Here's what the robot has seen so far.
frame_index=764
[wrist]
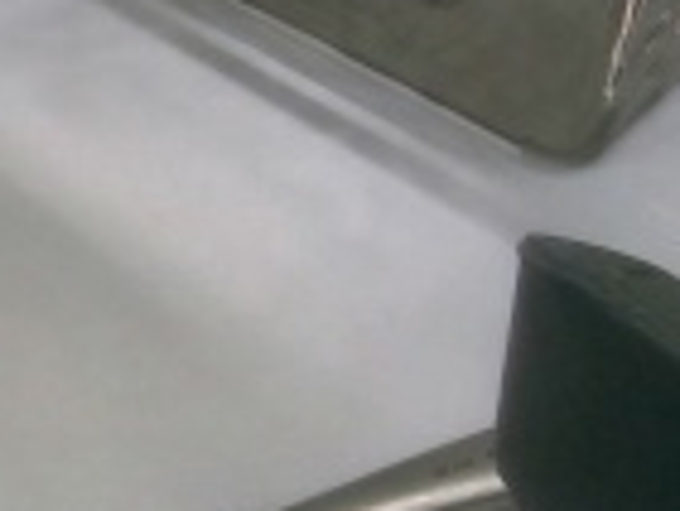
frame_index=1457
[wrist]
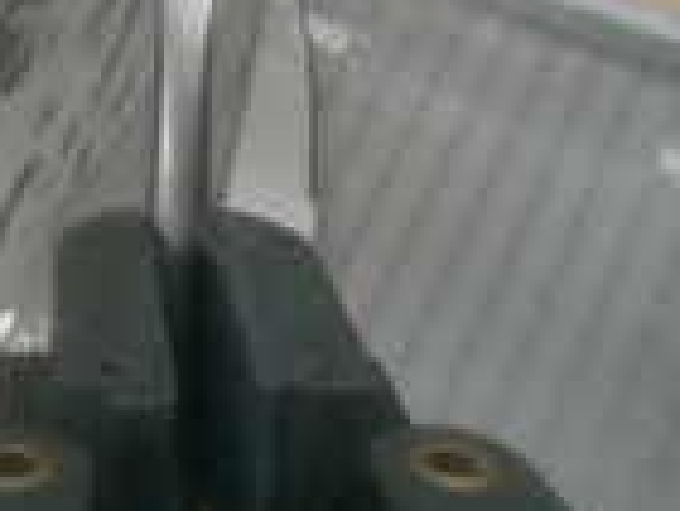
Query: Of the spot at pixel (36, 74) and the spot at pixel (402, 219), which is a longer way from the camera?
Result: The spot at pixel (402, 219)
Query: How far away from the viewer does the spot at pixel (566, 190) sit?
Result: 249 millimeters
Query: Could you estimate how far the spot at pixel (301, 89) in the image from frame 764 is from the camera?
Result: 276 millimeters
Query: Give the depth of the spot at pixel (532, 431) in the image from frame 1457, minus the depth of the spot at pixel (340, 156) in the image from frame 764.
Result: -37 millimeters
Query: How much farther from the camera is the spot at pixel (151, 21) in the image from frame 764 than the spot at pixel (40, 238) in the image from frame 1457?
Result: 75 millimeters
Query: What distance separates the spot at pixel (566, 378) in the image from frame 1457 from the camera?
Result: 230 millimeters
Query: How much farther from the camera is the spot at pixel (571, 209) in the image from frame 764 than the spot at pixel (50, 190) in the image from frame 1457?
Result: 35 millimeters
